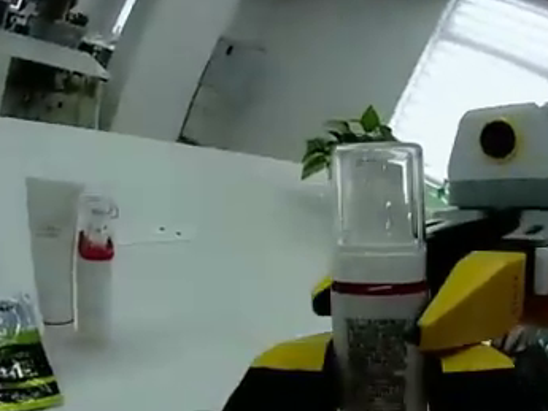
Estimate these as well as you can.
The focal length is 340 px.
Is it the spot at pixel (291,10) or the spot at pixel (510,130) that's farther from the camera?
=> the spot at pixel (291,10)
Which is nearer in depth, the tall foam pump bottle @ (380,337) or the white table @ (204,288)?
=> the tall foam pump bottle
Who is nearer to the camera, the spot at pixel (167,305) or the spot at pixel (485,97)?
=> the spot at pixel (167,305)
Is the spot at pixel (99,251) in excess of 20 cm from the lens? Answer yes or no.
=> yes
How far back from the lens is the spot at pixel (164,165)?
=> 93.3 cm
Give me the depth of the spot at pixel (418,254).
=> 8.6 cm
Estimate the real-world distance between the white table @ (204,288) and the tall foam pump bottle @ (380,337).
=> 45.8 cm
